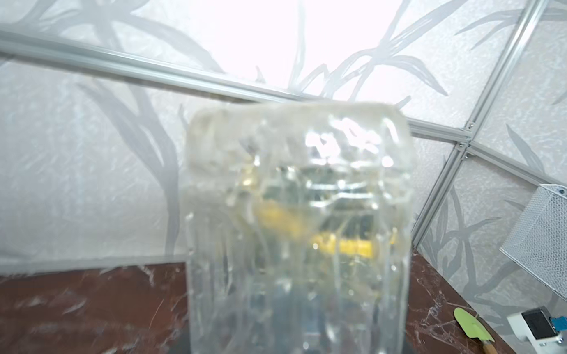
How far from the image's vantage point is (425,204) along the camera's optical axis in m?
0.944

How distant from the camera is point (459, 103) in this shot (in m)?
0.776

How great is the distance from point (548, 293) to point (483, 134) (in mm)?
409

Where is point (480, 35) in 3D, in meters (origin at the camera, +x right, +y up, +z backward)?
(0.519, 0.347, -0.686)

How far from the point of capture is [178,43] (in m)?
0.470

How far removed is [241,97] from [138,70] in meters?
0.174

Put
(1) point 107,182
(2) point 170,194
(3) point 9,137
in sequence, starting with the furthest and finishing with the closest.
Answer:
(2) point 170,194, (1) point 107,182, (3) point 9,137

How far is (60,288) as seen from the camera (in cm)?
52.2

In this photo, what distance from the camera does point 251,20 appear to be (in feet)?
1.611

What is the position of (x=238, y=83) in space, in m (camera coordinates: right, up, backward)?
(-0.083, 0.166, -0.515)

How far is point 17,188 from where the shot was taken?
49.3 cm

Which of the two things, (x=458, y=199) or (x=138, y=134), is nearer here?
(x=138, y=134)

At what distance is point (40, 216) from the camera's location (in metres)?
0.531

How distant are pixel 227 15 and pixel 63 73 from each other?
0.272 metres

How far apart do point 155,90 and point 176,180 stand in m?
0.181

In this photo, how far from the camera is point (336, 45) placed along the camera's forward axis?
0.570 m

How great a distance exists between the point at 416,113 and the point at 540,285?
1.662 ft

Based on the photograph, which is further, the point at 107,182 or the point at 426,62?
the point at 426,62

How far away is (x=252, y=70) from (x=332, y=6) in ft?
0.647

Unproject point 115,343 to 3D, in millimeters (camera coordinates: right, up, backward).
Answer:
(-270, -249, -473)

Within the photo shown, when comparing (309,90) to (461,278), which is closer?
(309,90)

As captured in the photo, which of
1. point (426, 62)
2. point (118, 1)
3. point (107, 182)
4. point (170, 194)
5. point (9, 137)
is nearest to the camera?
point (118, 1)

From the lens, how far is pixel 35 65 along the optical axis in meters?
0.419
